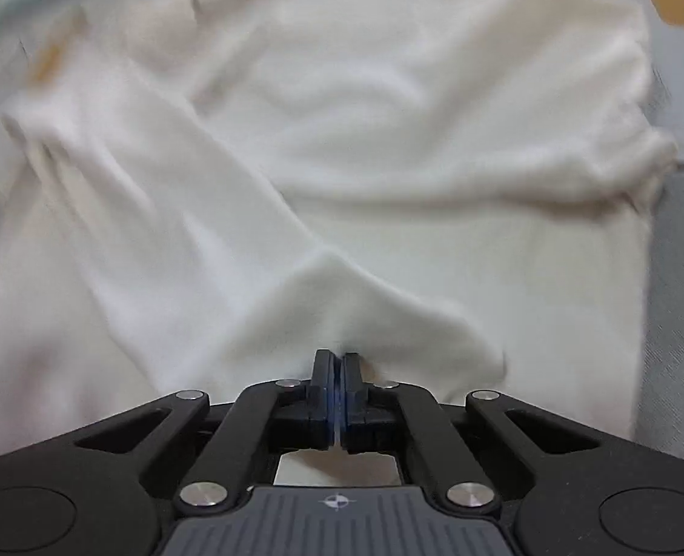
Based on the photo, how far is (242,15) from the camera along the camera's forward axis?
297 mm

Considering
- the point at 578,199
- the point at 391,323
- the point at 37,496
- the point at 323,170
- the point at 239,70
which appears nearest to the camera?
the point at 37,496

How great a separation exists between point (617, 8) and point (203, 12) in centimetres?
30.7

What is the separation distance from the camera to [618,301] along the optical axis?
7.28 inches

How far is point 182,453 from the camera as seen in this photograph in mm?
76

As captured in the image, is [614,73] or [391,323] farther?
[614,73]

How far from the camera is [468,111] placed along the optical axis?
9.25 inches

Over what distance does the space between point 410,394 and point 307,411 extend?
0.074 ft

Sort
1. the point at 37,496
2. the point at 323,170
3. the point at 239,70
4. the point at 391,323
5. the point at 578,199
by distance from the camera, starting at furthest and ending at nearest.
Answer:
1. the point at 239,70
2. the point at 323,170
3. the point at 578,199
4. the point at 391,323
5. the point at 37,496

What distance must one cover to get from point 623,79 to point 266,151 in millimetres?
217

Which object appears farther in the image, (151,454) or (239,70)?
(239,70)

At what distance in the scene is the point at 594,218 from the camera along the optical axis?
0.656 ft

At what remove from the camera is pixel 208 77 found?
281 mm

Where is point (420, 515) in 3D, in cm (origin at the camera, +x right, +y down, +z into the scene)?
(1.1, 3.2, 5.5)

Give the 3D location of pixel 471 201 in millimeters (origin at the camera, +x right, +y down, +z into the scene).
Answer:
(63, -37, 213)

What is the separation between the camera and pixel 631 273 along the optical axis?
187mm

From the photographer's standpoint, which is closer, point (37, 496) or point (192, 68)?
point (37, 496)

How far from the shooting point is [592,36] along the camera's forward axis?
223 millimetres

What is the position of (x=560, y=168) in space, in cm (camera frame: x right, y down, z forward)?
(10.4, -5.1, 19.5)

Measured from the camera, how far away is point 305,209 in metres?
0.233

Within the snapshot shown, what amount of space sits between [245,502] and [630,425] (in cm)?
18.1

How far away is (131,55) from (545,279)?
0.325 meters

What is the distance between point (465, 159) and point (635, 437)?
158mm
